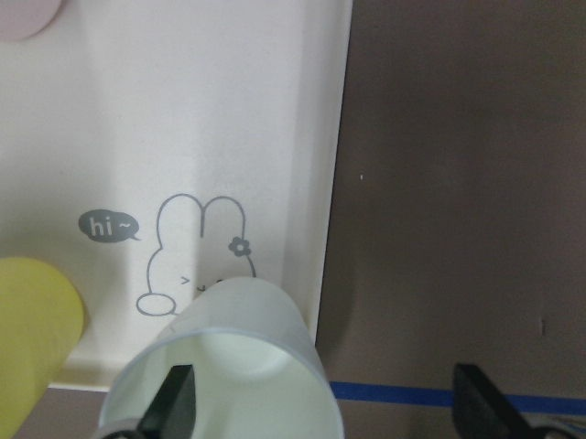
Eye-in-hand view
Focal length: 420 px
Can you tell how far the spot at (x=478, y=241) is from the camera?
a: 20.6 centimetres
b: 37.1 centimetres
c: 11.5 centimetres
a
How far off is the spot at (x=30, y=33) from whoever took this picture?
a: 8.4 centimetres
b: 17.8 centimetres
b
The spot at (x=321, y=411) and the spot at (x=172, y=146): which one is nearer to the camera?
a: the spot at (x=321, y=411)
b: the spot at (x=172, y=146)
a
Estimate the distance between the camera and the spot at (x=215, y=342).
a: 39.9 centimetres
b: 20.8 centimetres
b
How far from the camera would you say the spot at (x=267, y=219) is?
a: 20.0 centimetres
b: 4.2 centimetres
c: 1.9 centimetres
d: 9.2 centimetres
a
